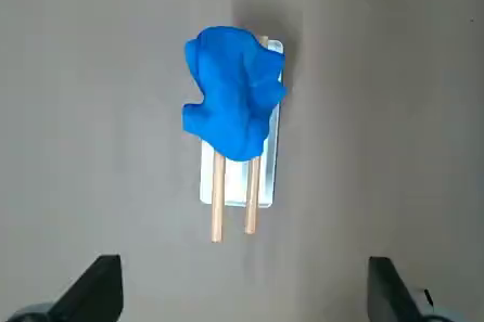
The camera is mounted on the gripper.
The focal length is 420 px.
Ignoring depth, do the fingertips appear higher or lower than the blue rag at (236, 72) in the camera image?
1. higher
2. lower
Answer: 2.
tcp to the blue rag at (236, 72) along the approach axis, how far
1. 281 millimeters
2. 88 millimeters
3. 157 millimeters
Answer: 1.
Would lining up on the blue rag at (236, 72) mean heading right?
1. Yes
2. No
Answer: 2.
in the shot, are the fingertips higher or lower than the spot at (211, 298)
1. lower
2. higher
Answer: 2.
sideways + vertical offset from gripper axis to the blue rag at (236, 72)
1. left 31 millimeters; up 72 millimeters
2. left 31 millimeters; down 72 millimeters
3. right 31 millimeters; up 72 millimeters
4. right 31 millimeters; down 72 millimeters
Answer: 1.
